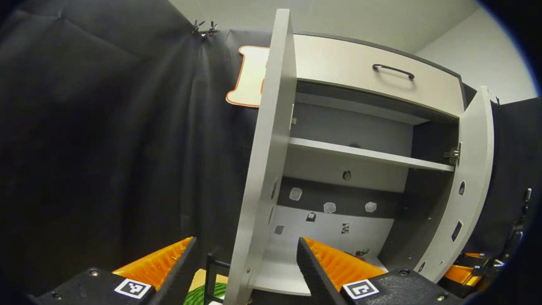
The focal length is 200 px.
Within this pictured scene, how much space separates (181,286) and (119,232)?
0.587 metres

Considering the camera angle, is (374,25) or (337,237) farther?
(374,25)

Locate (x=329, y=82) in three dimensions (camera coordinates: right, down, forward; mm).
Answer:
(123, -161, 375)

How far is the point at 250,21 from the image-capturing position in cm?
93.4

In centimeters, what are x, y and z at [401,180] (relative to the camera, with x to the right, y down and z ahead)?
(47.5, 11.1, 60.1)

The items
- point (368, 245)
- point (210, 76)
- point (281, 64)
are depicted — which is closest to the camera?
point (281, 64)

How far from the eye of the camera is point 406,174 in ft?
1.955

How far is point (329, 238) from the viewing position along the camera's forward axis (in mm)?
636

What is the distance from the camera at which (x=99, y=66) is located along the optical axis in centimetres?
31.1

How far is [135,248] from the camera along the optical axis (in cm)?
49.8

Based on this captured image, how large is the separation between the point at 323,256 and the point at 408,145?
673 millimetres

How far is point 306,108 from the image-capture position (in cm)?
64.4

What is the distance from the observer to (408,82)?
350 mm

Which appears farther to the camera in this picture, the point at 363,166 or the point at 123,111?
the point at 363,166

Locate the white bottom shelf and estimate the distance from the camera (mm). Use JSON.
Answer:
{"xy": [280, 274], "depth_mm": 493}

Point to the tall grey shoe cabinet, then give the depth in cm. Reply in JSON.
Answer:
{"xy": [380, 76], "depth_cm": 36.0}

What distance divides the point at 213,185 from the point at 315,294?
2.316 feet

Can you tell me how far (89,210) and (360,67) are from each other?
787mm

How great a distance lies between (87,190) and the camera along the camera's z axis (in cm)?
34.3
